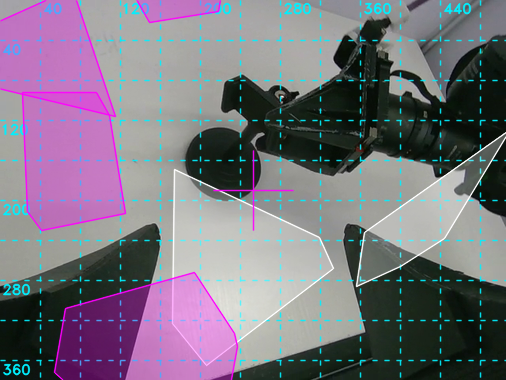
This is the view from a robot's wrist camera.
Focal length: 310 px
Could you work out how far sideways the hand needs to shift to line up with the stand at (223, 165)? 4.2 cm to the left
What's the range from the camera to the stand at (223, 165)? about 43.4 cm
